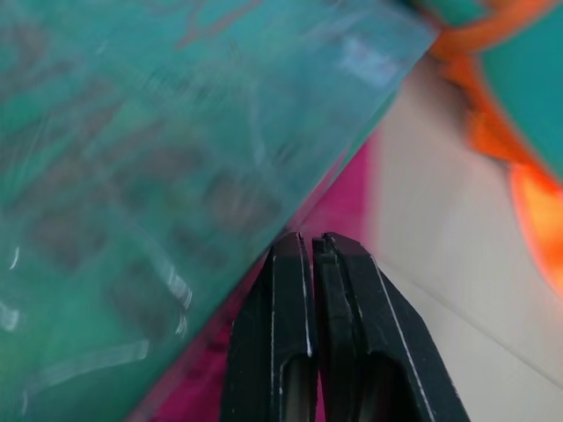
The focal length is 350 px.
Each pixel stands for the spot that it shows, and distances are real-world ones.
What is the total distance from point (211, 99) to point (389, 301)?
79 millimetres

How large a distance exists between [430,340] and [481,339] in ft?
0.31

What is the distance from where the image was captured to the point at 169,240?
0.08 metres

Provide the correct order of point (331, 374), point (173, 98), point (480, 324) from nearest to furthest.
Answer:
point (331, 374) < point (173, 98) < point (480, 324)

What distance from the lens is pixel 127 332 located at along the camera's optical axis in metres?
0.07

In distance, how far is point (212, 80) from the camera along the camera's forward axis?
112mm

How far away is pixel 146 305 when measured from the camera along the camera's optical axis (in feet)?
0.25

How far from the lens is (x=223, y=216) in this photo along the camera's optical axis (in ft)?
0.29

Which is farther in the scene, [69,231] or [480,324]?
[480,324]

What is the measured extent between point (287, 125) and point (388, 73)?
46 mm

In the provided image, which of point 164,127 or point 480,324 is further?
point 480,324

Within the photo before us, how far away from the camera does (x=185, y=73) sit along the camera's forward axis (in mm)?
112

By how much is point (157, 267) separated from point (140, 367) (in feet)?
0.07

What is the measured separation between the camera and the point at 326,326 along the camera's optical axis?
6.4 cm

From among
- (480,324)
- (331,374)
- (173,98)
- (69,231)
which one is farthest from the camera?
(480,324)

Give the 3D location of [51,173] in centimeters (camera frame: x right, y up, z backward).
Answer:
(-5.9, 1.0, -9.0)

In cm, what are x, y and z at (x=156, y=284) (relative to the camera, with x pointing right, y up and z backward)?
(-2.7, -1.7, -7.8)

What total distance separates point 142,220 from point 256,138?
3.9 cm

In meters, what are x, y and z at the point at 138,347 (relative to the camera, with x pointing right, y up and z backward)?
(-0.028, -0.028, -0.071)

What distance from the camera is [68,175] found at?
91 mm

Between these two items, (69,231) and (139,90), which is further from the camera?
(139,90)

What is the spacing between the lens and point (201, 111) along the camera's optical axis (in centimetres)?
10.6

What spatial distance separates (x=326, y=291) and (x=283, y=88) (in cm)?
6.9
